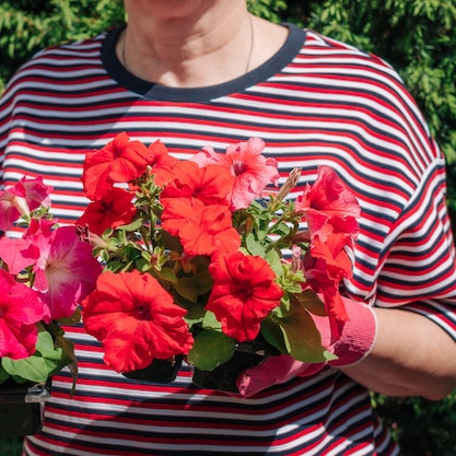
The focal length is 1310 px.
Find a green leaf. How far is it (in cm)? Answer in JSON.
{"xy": [302, 338], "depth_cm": 102.0}
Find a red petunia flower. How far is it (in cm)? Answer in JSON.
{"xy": [135, 320], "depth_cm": 95.8}
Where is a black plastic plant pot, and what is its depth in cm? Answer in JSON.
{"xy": [234, 366], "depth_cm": 108.4}
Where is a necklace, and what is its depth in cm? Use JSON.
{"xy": [248, 56], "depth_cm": 132.9}
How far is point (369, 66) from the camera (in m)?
1.309
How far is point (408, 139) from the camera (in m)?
1.284
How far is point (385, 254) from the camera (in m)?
1.264
